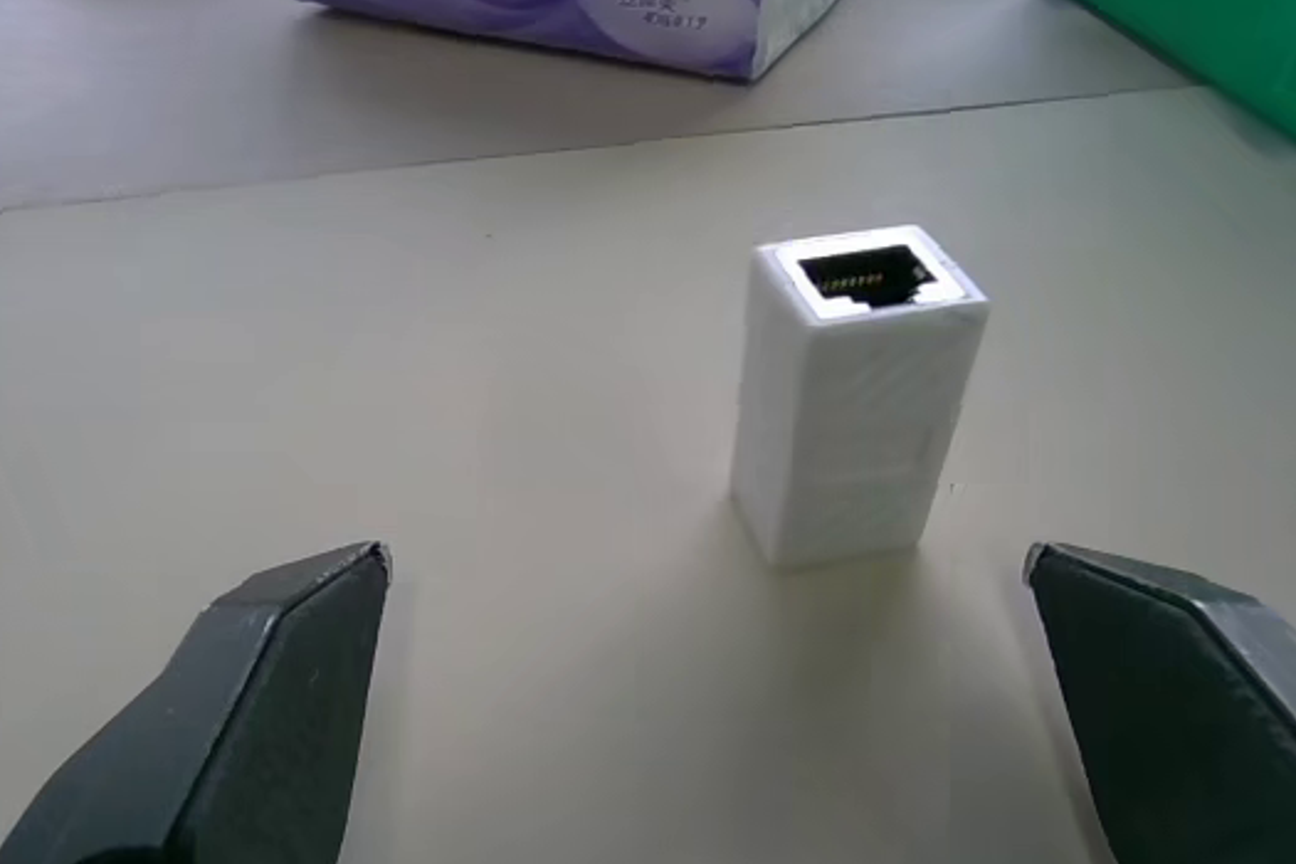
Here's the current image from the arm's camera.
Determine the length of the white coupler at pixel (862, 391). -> 4 cm, roughly.
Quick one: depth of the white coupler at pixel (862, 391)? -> 10 cm, roughly.
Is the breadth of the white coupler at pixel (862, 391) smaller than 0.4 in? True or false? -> False
